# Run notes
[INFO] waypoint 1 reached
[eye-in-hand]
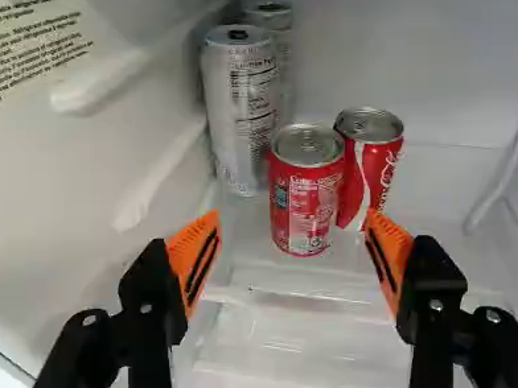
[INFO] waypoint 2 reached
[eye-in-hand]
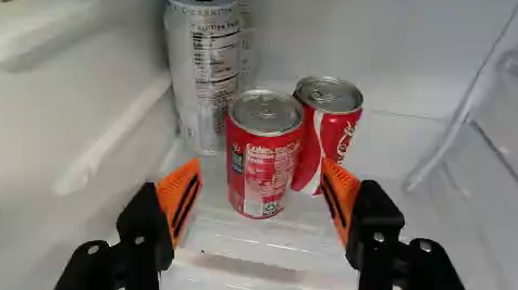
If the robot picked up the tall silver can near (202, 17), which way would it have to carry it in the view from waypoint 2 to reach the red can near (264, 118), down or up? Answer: down
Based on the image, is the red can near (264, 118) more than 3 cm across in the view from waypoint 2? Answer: yes
